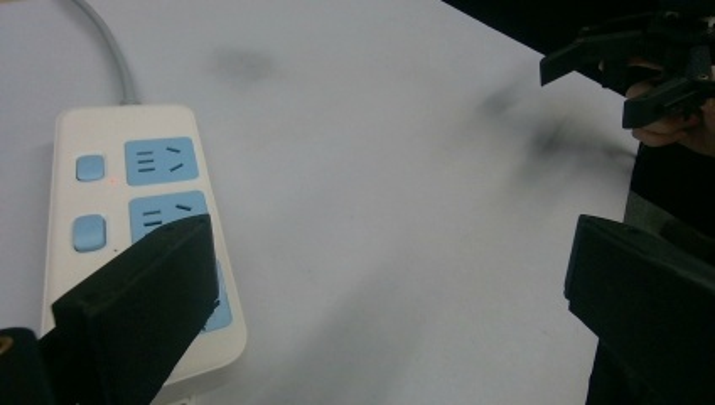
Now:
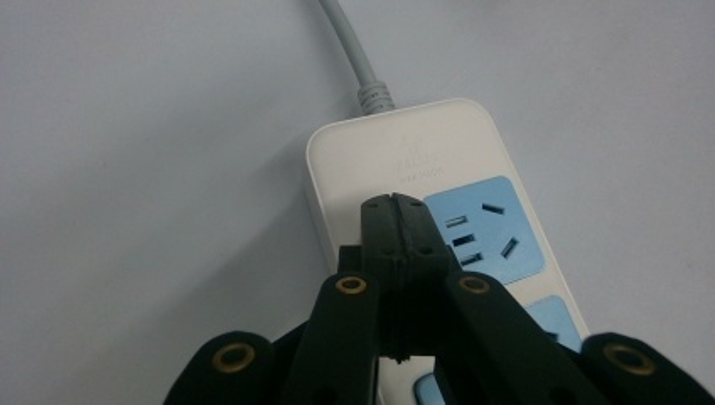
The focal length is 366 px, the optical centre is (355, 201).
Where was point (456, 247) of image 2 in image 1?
[138, 163]
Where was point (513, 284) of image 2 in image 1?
[170, 182]
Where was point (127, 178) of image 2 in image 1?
out of view
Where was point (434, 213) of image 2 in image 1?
[130, 147]
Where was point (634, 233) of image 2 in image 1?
[314, 197]
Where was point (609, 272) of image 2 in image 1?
[287, 215]
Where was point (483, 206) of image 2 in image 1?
[166, 148]
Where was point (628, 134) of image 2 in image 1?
[325, 148]
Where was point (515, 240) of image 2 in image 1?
[182, 164]
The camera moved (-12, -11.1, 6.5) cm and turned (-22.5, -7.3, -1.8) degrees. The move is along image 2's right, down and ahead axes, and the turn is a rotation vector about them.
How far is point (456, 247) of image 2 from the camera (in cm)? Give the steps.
Match in image 1: (138, 163)
Lens distortion: small
Corrected for the turn = (138, 163) rotated by (22.5, 7.3, 1.8) degrees = (178, 4)
Parallax in x = 178 - 456 = -278 px
Pixels from centre = 178 - 355 = -177 px
Depth = (focal length * move right - pixels from centre * move ahead) / parallax = (366 * (-12) - (-177) * 6.5) / (-278) = (-4392 - (-1150.5)) / (-278) = -3241.5 / (-278) = 11.7 cm
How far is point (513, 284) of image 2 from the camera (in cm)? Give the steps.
Match in image 1: (170, 182)
Lens distortion: small
Corrected for the turn = (170, 182) rotated by (22.5, 7.3, 1.8) degrees = (213, 27)
Parallax in x = 213 - 513 = -300 px
Pixels from centre = 213 - 355 = -142 px
Depth = (focal length * move right - pixels from centre * move ahead) / parallax = (366 * (-12) - (-142) * 6.5) / (-300) = (-4392 - (-923)) / (-300) = -3469 / (-300) = 11.6 cm
